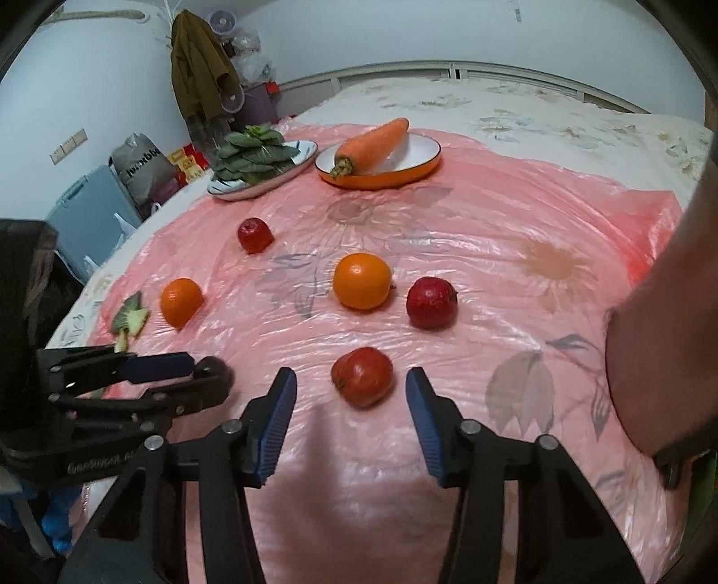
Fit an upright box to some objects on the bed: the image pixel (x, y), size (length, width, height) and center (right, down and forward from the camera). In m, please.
1. dark red round fruit: [364, 376]; [0.030, 0.026, 0.022]; [0.004, 0.048, 0.142] m
2. dark red round fruit: [431, 303]; [0.030, 0.025, 0.020]; [0.045, 0.008, 0.168] m
3. orange fruit: [361, 281]; [0.038, 0.029, 0.024]; [0.003, -0.005, 0.186] m

